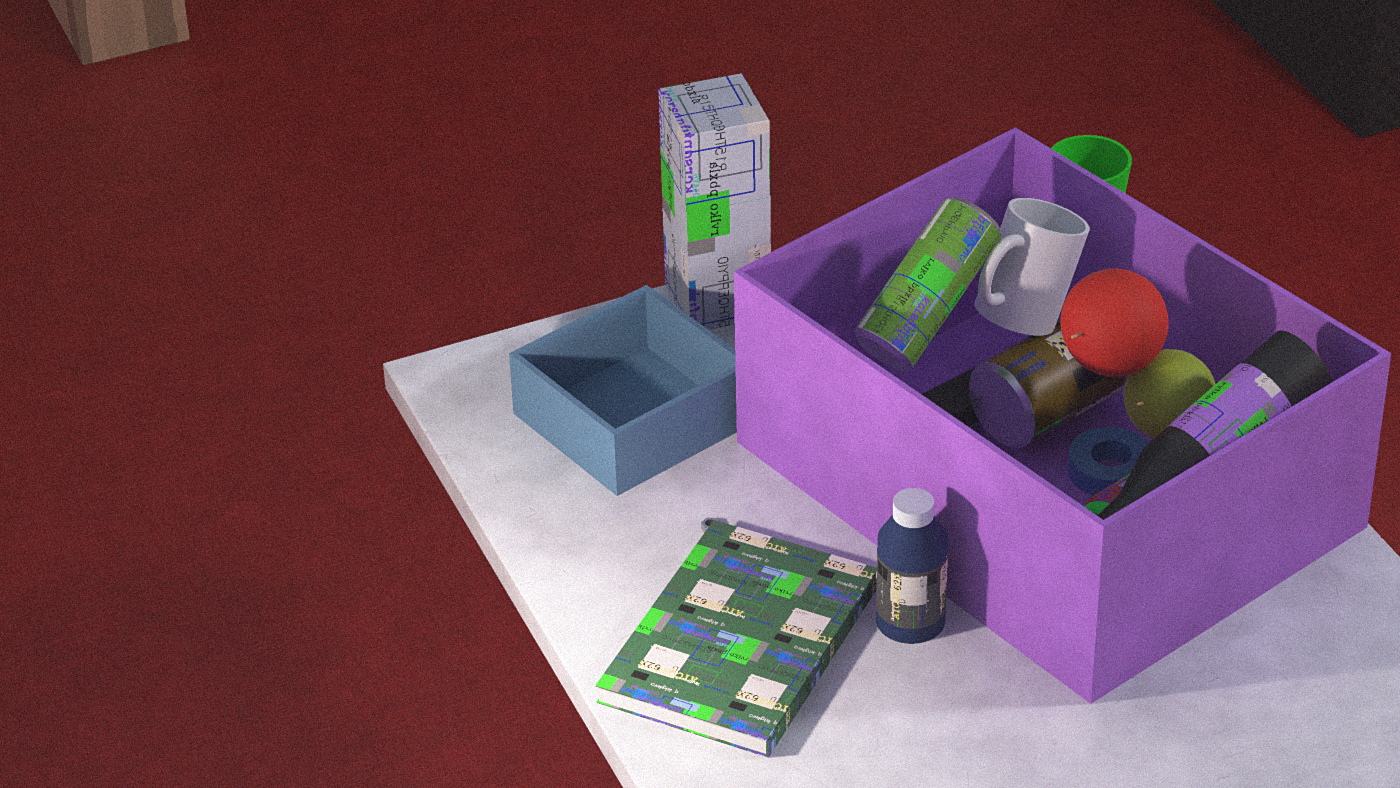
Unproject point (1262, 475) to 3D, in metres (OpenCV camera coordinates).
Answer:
(0.410, 0.059, 2.403)

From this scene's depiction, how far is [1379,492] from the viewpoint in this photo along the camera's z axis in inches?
144.06

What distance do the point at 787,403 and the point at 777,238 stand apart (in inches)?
59.75

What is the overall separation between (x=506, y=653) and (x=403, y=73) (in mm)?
1147

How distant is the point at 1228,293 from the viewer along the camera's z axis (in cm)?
255.1

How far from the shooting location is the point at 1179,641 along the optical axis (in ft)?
8.005

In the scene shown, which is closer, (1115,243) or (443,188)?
(1115,243)

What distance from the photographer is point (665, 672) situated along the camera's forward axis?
7.905ft

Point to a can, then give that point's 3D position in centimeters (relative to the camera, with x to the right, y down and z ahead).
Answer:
(928,283), at (17.5, -8.5, 252.2)

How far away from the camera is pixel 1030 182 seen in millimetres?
2691

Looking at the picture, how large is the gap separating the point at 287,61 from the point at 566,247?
0.583 meters

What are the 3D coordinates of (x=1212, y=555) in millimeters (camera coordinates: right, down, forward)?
(375, 118, 2411)

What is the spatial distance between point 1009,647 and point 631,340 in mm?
459

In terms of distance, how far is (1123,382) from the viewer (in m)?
2.633

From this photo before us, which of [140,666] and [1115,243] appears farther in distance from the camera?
[140,666]

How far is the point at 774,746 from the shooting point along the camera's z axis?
236.9 centimetres

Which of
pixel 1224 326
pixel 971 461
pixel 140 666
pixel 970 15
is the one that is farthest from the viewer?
pixel 970 15

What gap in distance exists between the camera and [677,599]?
2.472 m

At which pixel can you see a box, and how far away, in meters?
[713, 192], 2.676 meters
